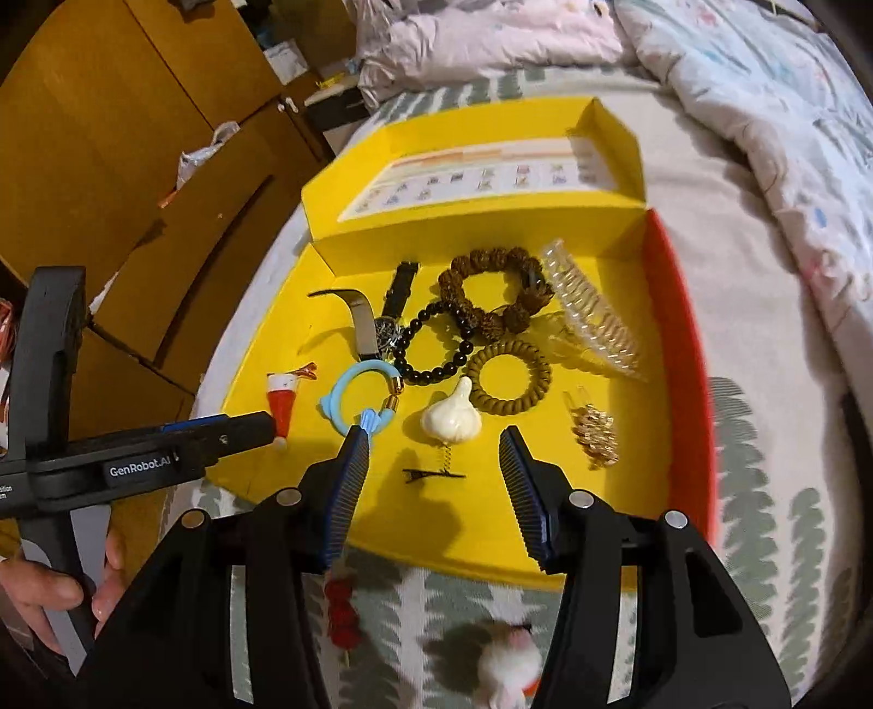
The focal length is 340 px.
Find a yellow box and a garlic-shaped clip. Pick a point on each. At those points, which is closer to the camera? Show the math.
Yellow box: at (262, 377), depth ≈ 27.7 cm
Garlic-shaped clip: at (453, 418), depth ≈ 18.9 cm
Compare the depths: 18.9 < 27.7
Closer to the camera: garlic-shaped clip
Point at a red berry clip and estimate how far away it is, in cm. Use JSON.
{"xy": [342, 606], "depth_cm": 17.7}
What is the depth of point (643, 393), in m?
0.185
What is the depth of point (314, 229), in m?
0.325
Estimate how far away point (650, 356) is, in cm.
19.6
